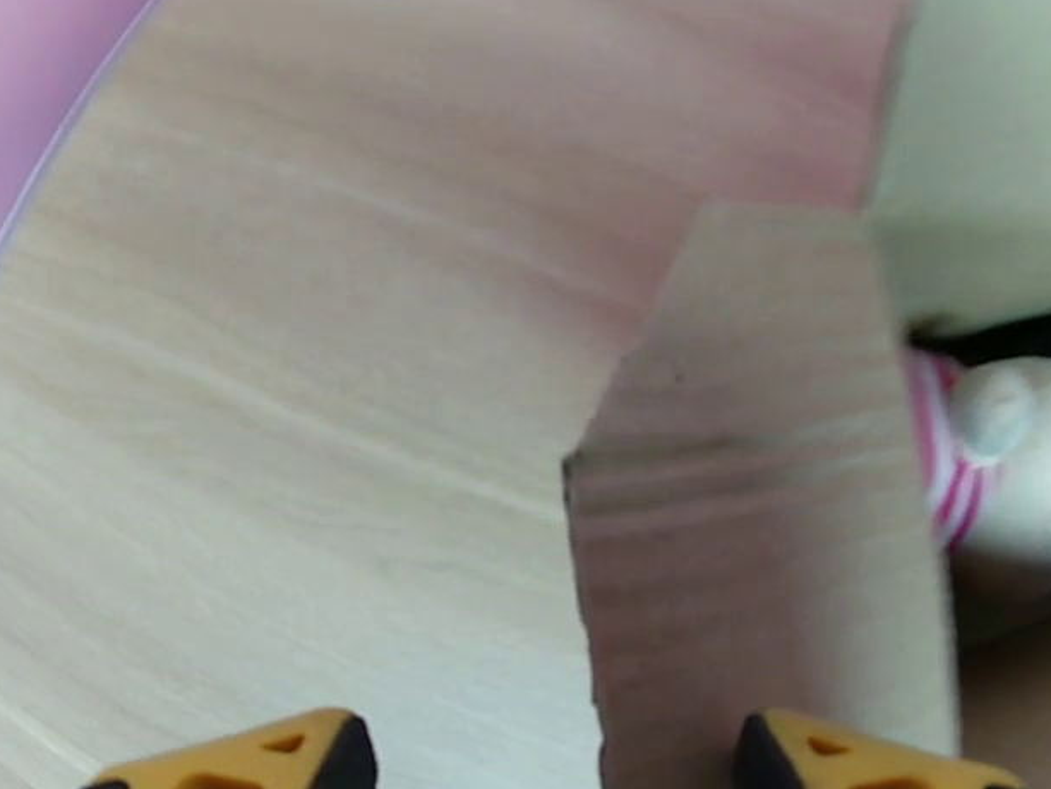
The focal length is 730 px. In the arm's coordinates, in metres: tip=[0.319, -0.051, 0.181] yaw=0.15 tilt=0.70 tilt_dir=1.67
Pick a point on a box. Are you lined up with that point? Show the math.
Box: pixel (760, 563)
Going straight down, the gripper lands at: (529, 621)
Error right in the image ≈ 0.033 m
Error up in the image ≈ 0.024 m
Image right, in the arm's axes = (cos(yaw), sin(yaw)) = (cos(0.15), sin(0.15)) = (0.989, 0.149)
Image up, in the arm's axes = (-sin(yaw), cos(yaw)) = (-0.149, 0.989)
Move = error right * image right + error up * image up = 0.033 * (0.989, 0.149) + 0.024 * (-0.149, 0.989) = (0.029, 0.029) m
Target = tip + move = (0.319, -0.051) + (0.029, 0.029) = (0.348, -0.022) m
Distance to move = sqrt(0.029^2 + 0.029^2) = 0.041 m
Lined up (within 0.02 m)? 0.041 >= 0.02, so no
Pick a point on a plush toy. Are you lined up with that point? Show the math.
Plush toy: pixel (1041, 448)
Going straight down, the gripper lands at: (529, 621)
Error right in the image ≈ 0.155 m
Error up in the image ≈ 0.049 m
Image right, in the arm's axes = (cos(yaw), sin(yaw)) = (cos(0.15), sin(0.15)) = (0.989, 0.149)
Image up, in the arm's axes = (-sin(yaw), cos(yaw)) = (-0.149, 0.989)
Move = error right * image right + error up * image up = 0.155 * (0.989, 0.149) + 0.049 * (-0.149, 0.989) = (0.146, 0.072) m
Target = tip + move = (0.319, -0.051) + (0.146, 0.072) = (0.465, 0.021) m
Distance to move = sqrt(0.146^2 + 0.072^2) = 0.163 m
Lined up (within 0.02 m)? 0.163 >= 0.02, so no
